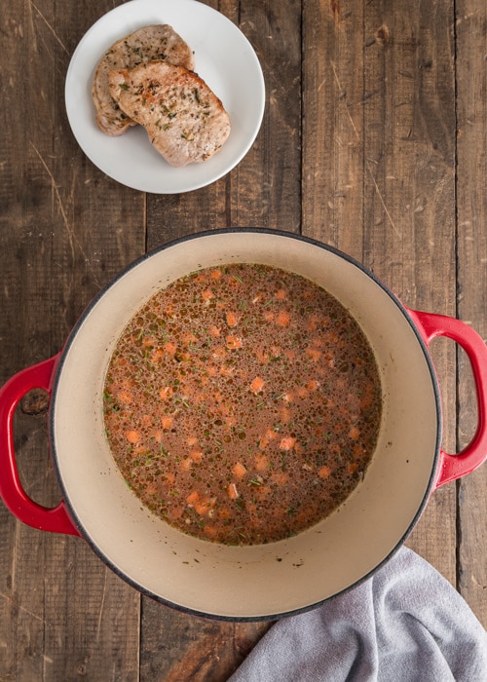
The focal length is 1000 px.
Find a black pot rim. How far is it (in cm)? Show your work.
Position in the image: (139, 262)
Edge pixels: (160, 601), (320, 242)
Size in pixels = √((320 − 160)² + (601 − 242)²) = 393 px
Actual size ≈ 27.0 cm
Depth = focal length × actual size ÷ size in pixels = 1000 × 27.0 ÷ 393 = 68.7 cm
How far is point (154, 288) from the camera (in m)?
0.778
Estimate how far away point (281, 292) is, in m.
0.787
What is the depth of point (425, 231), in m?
0.821
